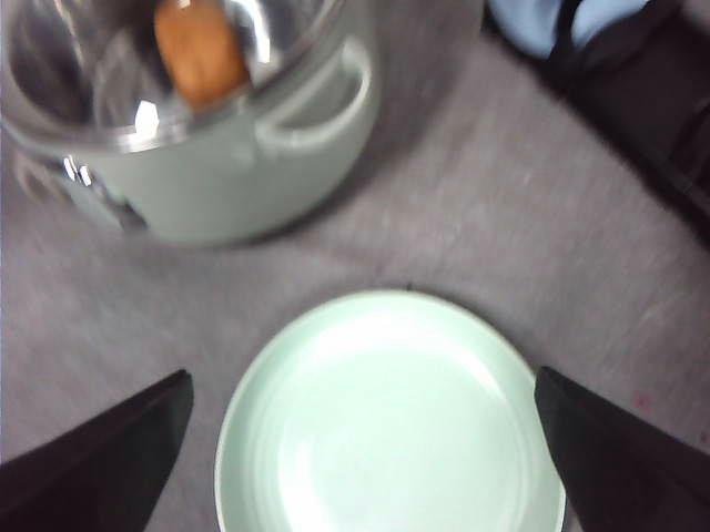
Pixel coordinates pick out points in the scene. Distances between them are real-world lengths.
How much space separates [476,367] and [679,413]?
0.121 metres

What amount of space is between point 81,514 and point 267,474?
0.834 ft

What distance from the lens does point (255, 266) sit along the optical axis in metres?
0.372

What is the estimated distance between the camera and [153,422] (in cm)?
9.6

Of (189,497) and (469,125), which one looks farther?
(469,125)

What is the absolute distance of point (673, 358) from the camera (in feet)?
1.020

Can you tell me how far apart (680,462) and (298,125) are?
0.801 feet

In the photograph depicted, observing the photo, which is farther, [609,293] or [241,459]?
[609,293]

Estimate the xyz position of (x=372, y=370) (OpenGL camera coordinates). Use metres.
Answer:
(0.005, -0.069, -0.323)

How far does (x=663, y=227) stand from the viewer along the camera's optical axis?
0.343 m

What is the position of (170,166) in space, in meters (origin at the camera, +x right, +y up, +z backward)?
(-0.104, 0.052, -0.270)

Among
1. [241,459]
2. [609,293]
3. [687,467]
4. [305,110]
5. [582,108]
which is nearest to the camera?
[687,467]

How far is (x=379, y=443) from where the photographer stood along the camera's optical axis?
1.009ft

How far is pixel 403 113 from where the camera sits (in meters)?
0.406

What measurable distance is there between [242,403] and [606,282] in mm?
249

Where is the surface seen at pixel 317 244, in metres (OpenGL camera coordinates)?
(-0.035, 0.015, -0.372)

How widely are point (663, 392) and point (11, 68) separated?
445 millimetres

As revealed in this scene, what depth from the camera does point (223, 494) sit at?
29.6 cm

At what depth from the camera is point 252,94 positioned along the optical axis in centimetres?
25.8

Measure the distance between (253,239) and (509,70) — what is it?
0.806 feet

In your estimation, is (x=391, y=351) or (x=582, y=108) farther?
(x=582, y=108)

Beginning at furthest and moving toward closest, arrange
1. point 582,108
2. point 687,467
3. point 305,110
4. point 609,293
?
1. point 582,108
2. point 609,293
3. point 305,110
4. point 687,467

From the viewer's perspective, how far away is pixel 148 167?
27.0 centimetres
